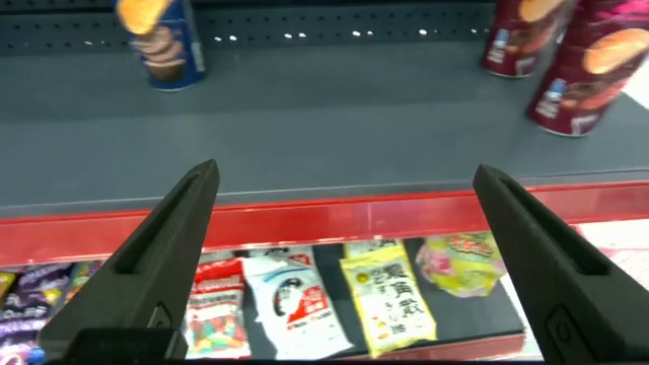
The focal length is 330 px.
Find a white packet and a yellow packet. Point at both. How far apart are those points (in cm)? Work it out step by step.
White packet: at (298, 318), depth ~ 56.4 cm
Yellow packet: at (398, 320), depth ~ 58.4 cm
Gap in the image plane ~ 17.3 cm
Depth gap = 58.4 - 56.4 = 2.0 cm
Total distance = sqrt(gap in the image plane**2 + depth gap**2) = sqrt(17.3**2 + 2.0**2) = 17.4 cm
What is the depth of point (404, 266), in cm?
65.9
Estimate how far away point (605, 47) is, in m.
0.272
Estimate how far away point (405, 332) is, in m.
0.572
